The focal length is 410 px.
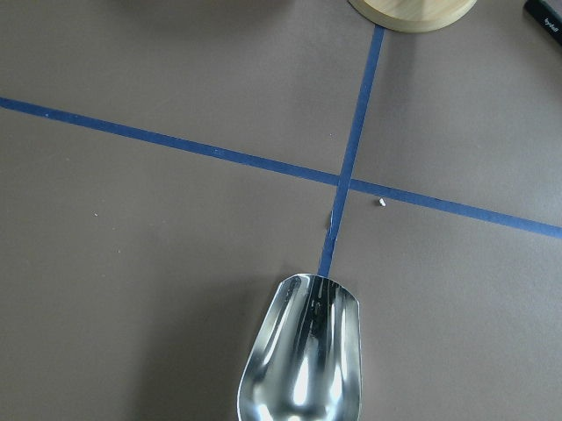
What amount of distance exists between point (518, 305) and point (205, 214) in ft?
0.966

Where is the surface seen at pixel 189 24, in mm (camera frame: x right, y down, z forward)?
(-90, -180, 394)

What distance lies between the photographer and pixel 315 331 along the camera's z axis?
1.118 ft

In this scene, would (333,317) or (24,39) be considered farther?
(24,39)

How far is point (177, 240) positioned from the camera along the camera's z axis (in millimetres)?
370

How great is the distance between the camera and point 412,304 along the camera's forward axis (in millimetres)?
364

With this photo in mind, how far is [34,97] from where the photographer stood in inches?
15.14

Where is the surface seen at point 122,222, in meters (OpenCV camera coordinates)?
(-0.146, 0.012, 0.372)

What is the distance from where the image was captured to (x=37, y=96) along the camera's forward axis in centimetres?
38.5

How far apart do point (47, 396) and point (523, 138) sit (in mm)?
492

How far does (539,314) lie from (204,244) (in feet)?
1.013

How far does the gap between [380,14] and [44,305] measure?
41.0cm

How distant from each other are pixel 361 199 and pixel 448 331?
14.0cm

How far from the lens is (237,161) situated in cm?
37.9

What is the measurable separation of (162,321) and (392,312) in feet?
0.674

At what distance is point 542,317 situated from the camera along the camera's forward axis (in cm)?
36.3

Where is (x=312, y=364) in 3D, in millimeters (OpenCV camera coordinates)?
(25, 127, 332)

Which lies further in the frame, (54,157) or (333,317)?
(54,157)

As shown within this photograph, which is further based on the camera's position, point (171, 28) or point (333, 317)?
point (171, 28)

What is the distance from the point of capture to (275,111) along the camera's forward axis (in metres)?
0.384

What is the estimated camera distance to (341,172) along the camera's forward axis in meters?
0.378
